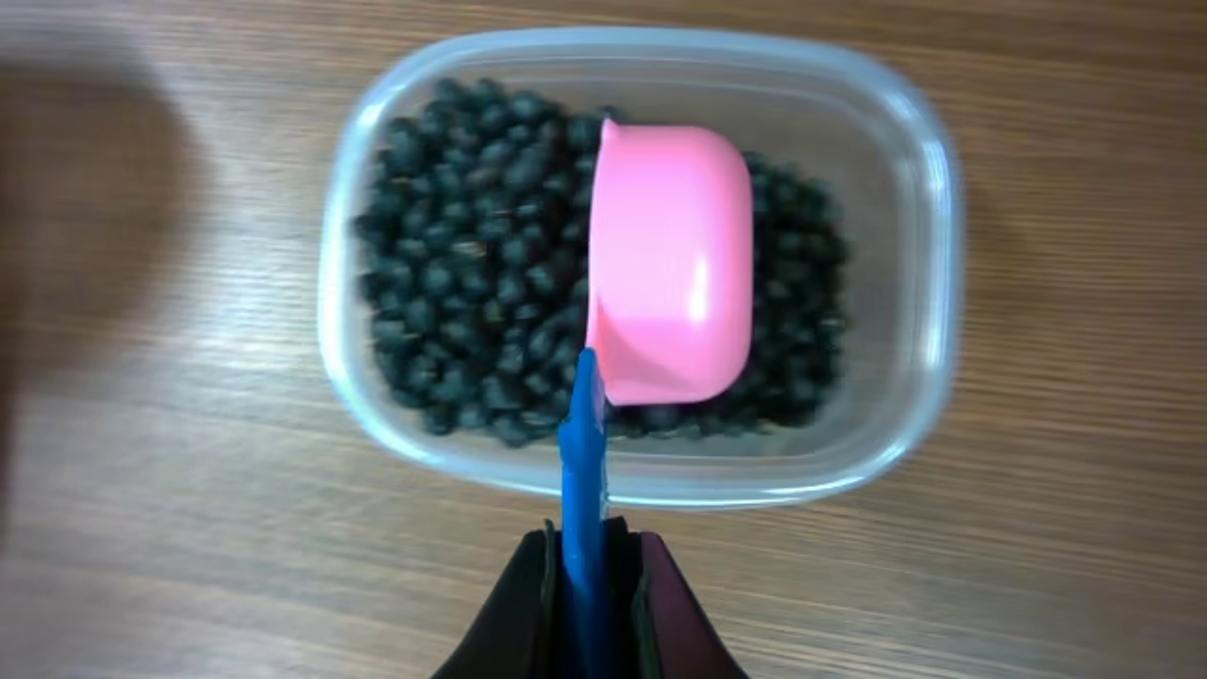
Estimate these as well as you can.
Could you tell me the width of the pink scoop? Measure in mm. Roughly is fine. 35
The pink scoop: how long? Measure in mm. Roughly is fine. 63
